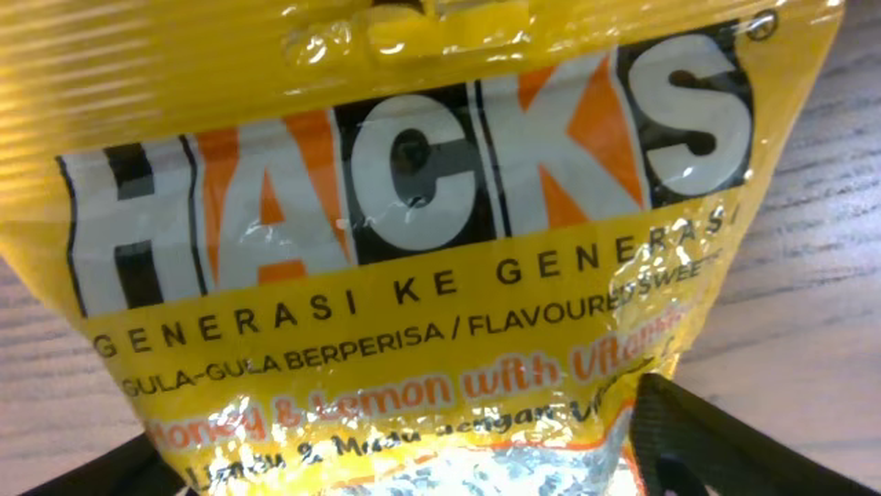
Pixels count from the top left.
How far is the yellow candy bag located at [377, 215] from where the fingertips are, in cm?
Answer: 5.4 cm
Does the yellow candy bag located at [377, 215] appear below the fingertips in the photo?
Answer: no
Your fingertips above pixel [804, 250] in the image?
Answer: no
